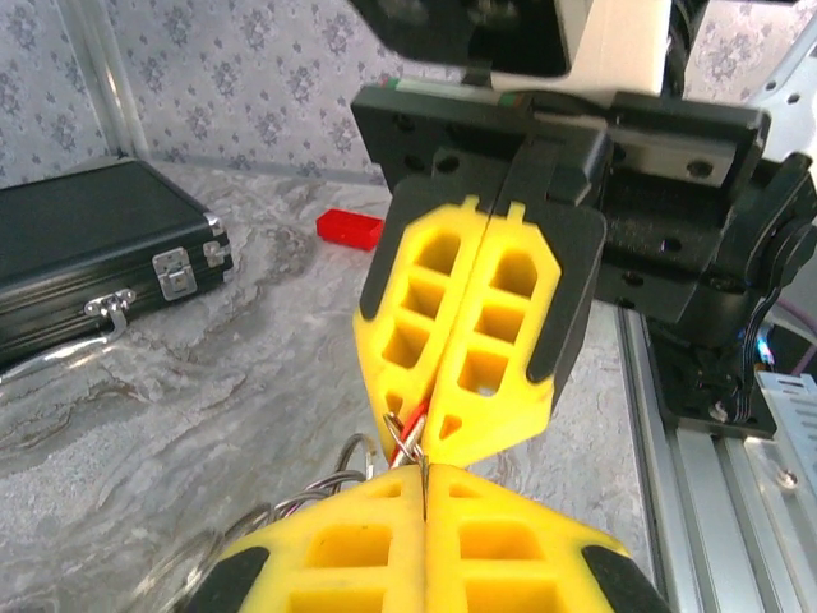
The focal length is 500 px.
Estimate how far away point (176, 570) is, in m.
0.251
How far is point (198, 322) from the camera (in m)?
0.412
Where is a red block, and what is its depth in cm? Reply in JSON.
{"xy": [347, 229], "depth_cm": 51.0}
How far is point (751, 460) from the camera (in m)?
0.311
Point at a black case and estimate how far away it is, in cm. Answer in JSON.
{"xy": [97, 236], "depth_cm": 38.9}
